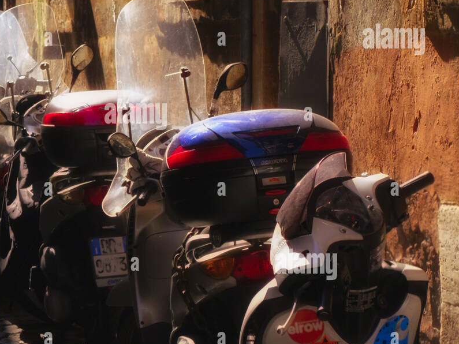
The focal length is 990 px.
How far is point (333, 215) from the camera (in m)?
2.324
